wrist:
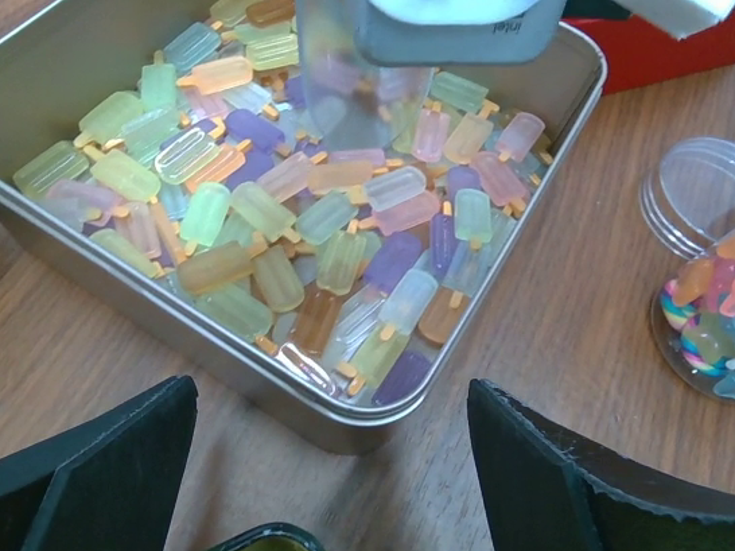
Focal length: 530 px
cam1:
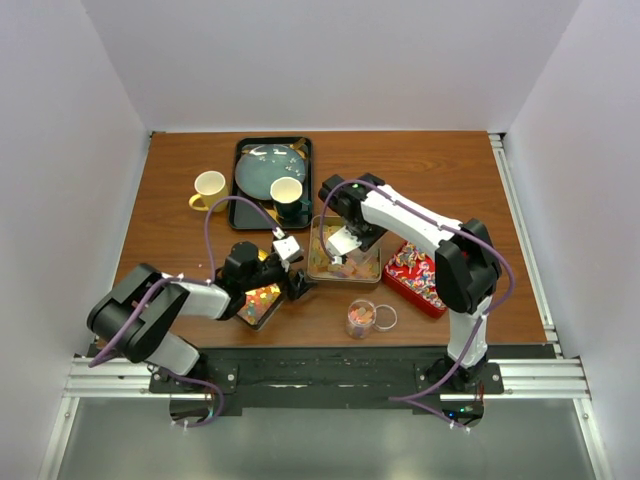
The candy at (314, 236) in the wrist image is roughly 16 mm across.
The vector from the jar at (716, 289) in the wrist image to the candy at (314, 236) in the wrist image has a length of 156 mm.
